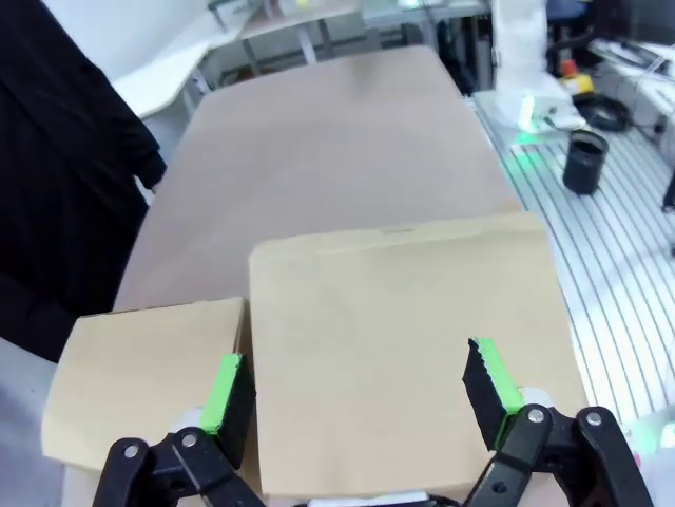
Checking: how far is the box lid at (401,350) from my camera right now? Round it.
11 inches.
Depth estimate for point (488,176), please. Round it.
20 inches.
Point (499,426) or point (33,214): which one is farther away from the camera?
Point (33,214).
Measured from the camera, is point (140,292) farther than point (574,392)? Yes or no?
Yes.
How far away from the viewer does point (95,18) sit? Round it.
64 inches.
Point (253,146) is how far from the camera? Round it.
27 inches.
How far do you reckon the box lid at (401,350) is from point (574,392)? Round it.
6 inches.
